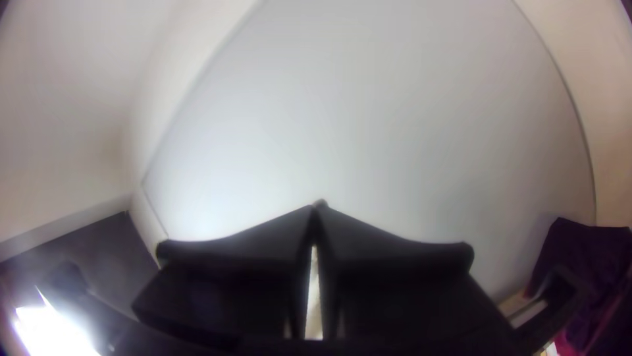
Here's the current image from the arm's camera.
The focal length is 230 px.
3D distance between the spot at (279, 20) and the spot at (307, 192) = 53.9 centimeters
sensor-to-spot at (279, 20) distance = 60.7 centimeters
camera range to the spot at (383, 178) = 58.4 centimeters
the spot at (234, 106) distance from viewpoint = 72.0 centimeters
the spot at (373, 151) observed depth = 58.3 centimeters
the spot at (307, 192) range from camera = 67.7 centimeters
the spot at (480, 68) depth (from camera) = 43.8 centimeters
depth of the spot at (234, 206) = 80.8 centimeters
